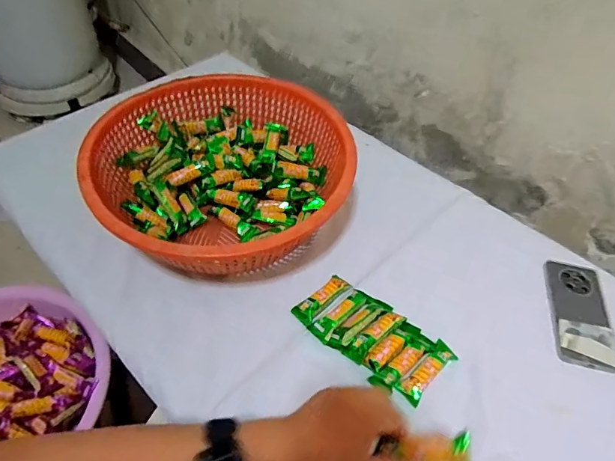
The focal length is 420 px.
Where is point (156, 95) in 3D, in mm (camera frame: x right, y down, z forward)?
(-239, -214, 662)

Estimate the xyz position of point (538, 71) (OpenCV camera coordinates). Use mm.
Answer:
(381, -263, 706)

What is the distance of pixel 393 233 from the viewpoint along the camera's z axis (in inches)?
25.83

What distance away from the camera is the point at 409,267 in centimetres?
62.6

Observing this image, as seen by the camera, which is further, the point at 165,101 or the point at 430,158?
the point at 430,158

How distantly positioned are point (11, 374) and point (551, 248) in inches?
32.39

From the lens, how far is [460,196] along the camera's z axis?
727mm

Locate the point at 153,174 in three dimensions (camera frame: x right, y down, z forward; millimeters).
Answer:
(-236, -86, 640)

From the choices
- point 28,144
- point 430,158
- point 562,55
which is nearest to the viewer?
point 562,55

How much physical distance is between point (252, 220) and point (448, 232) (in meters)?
0.31

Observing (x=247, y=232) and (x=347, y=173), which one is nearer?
(x=347, y=173)

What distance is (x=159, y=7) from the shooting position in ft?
4.29

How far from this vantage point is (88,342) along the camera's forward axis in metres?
0.66

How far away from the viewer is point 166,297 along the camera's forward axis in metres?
0.55

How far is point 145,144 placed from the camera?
67.1cm

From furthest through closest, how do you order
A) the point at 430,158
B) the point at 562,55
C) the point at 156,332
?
the point at 430,158 > the point at 562,55 > the point at 156,332

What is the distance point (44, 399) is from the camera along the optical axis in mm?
574

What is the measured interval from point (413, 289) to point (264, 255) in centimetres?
22.8

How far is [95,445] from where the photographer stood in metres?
0.29

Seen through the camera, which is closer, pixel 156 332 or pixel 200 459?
pixel 200 459

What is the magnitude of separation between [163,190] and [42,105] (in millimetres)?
1135

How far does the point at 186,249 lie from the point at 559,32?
2.114 ft

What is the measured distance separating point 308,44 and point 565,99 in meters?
0.58
